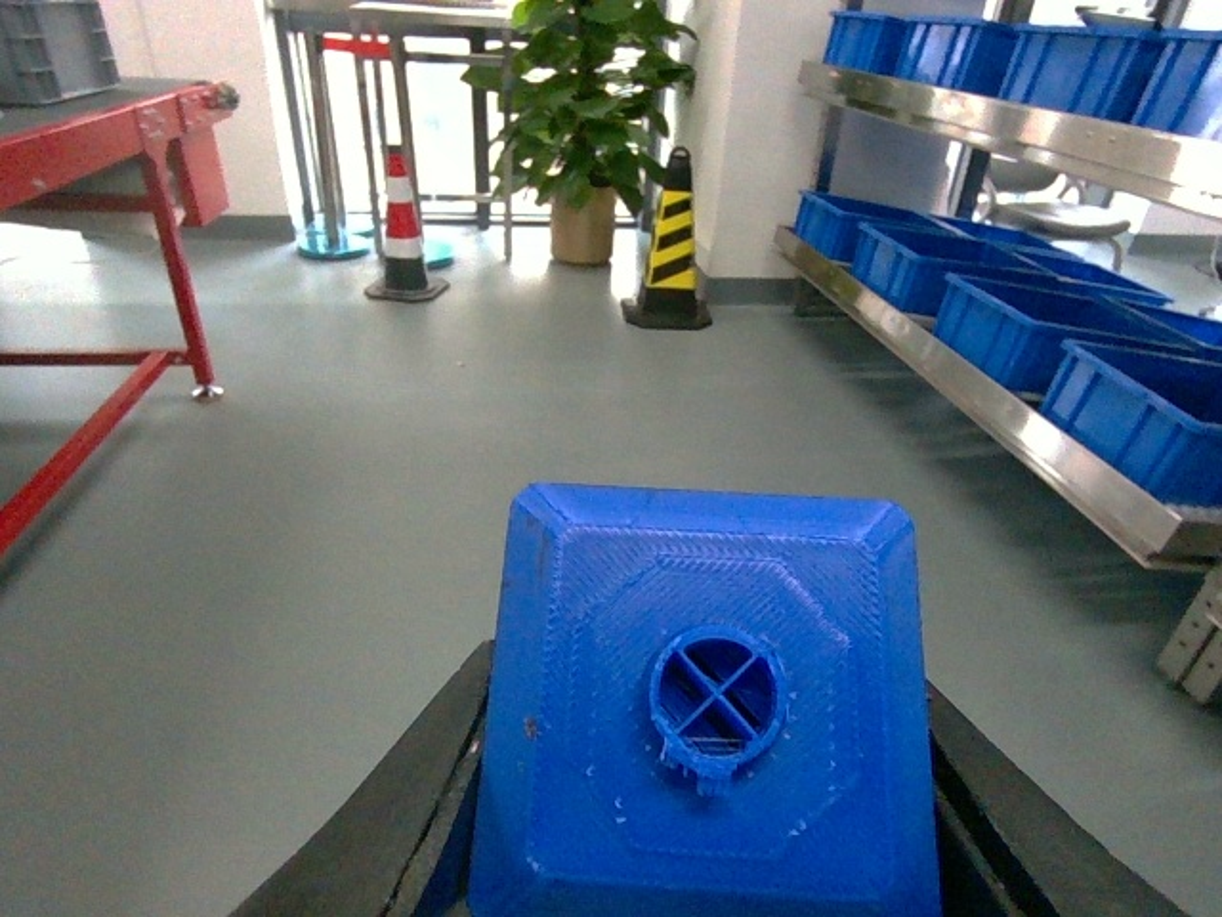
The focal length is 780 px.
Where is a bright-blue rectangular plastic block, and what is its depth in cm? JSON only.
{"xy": [707, 736], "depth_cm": 6.9}
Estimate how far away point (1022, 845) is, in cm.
6.6
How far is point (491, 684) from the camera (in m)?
0.071
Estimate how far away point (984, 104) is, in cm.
185.5
